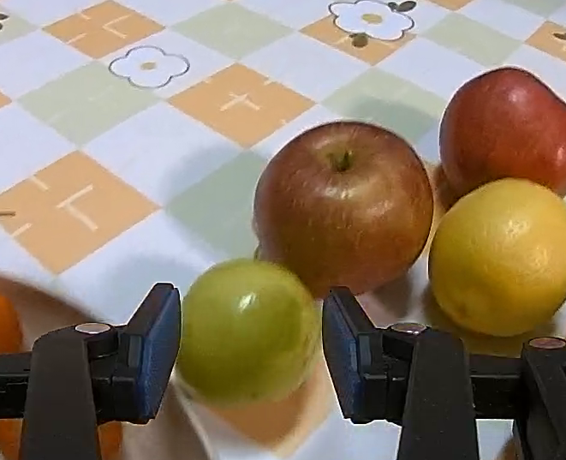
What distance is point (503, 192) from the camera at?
22.1 centimetres
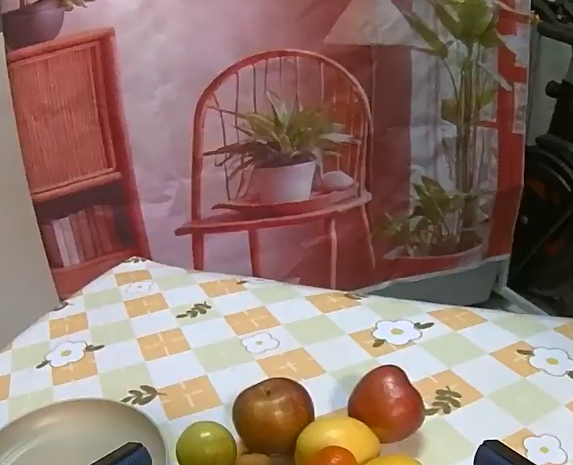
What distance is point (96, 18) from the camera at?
83.0 centimetres
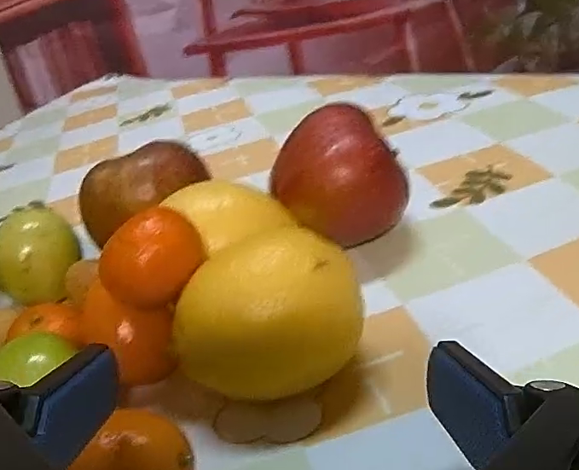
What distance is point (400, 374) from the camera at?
21.4 centimetres
